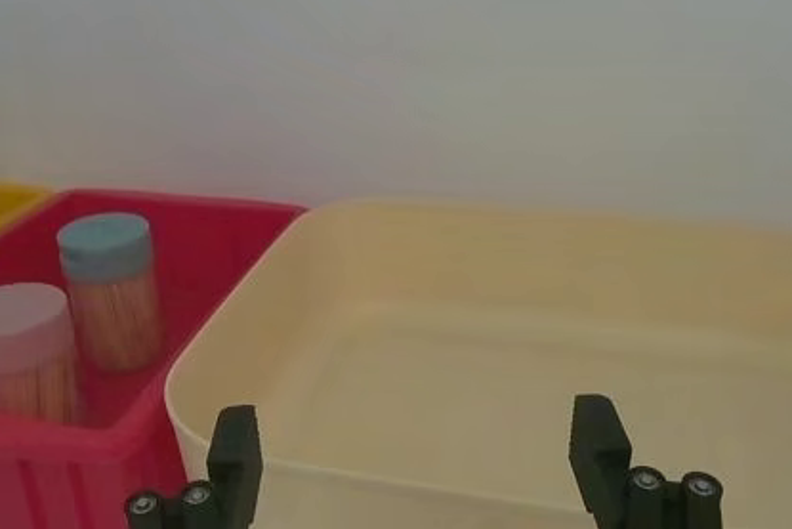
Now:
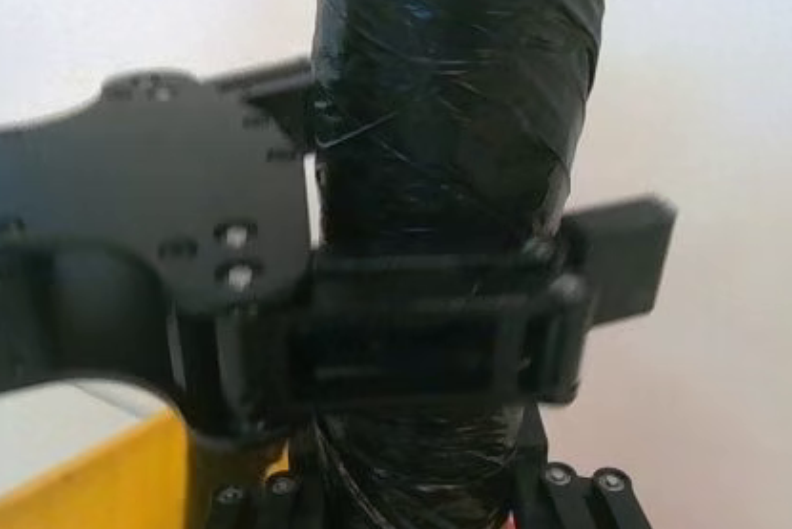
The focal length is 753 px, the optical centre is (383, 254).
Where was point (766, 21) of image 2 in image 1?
out of view
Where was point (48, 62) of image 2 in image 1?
out of view
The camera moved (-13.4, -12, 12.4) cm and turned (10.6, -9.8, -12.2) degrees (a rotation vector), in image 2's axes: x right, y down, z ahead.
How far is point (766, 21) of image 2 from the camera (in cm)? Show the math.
Match in image 1: out of view, so can't triangulate
Depth: about 36.3 cm
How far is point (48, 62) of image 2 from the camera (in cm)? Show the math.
Match in image 1: out of view, so can't triangulate
Depth: about 59.7 cm
